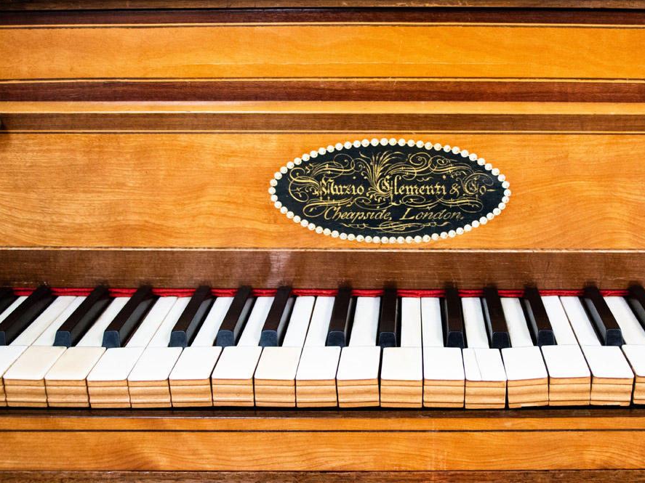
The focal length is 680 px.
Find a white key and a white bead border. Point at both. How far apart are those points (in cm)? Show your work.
White key: at (133, 347), depth ≈ 40.2 cm
White bead border: at (391, 143), depth ≈ 43.1 cm
Difference across the image ≈ 19.7 cm
Depth difference = 43.1 - 40.2 = 2.9 cm
Straight-line distance = √(difference across the image² + depth difference²) = √(19.7² + 2.9²) = 19.9 cm
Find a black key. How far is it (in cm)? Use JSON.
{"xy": [129, 317], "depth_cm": 41.7}
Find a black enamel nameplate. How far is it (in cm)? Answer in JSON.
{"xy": [390, 190], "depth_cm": 43.8}
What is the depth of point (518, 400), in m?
0.38
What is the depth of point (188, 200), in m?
0.45
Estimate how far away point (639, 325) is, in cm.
42.2
